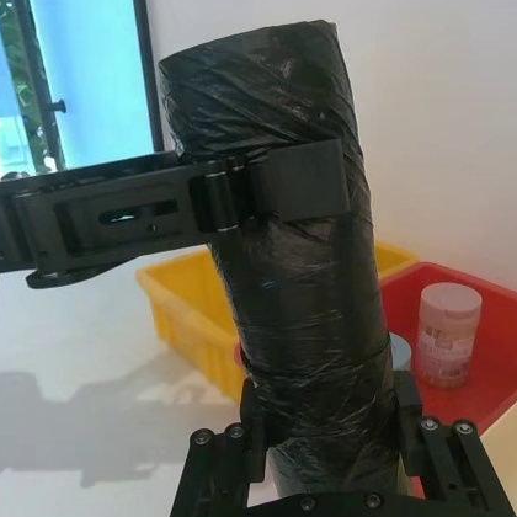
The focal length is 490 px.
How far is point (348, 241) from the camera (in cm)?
13.5
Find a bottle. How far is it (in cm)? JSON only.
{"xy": [449, 314], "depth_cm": 37.8}
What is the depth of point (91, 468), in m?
0.350
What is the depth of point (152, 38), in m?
0.855
